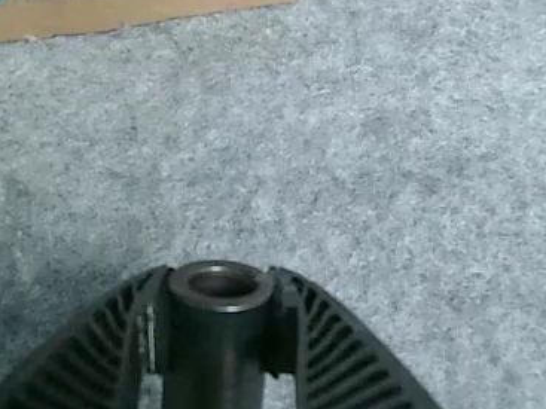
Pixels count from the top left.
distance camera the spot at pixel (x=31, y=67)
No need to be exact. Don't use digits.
Twenty-three centimetres
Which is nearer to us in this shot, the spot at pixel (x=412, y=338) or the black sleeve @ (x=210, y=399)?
The black sleeve @ (x=210, y=399)
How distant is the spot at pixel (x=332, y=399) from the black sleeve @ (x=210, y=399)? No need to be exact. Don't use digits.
Three centimetres
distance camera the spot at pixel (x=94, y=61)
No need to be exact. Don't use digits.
Twenty-three centimetres
